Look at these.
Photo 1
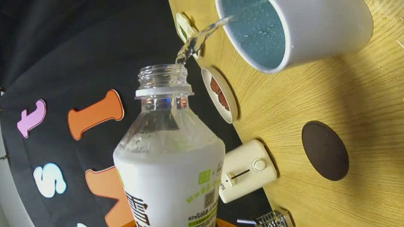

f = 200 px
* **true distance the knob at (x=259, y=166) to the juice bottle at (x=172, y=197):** 37.7 cm.
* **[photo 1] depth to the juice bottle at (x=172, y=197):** 8.0 cm.
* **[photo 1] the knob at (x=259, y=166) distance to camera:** 41.7 cm.
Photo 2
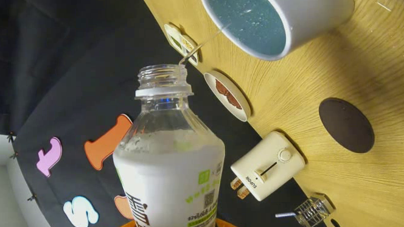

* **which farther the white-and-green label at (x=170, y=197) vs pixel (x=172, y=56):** Pixel (x=172, y=56).
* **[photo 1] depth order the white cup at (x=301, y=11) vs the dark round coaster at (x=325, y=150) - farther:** The dark round coaster.
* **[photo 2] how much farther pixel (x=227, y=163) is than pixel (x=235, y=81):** 17.8 cm.
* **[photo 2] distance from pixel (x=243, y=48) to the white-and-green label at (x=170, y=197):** 12.8 cm.
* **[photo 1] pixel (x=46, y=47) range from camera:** 88.5 cm.
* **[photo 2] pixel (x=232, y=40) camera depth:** 14.8 cm.
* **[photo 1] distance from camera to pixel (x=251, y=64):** 13.9 cm.
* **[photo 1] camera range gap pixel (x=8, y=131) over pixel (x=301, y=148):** 59.1 cm.
